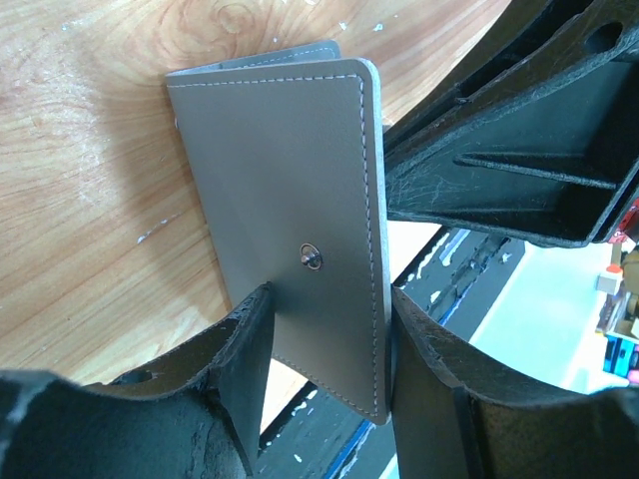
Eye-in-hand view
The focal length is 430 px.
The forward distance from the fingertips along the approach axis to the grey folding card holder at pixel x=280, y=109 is 1.5 cm.
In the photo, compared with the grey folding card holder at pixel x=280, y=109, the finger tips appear lower.
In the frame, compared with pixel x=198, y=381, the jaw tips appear higher.
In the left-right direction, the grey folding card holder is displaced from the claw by 1.2 cm to the left.
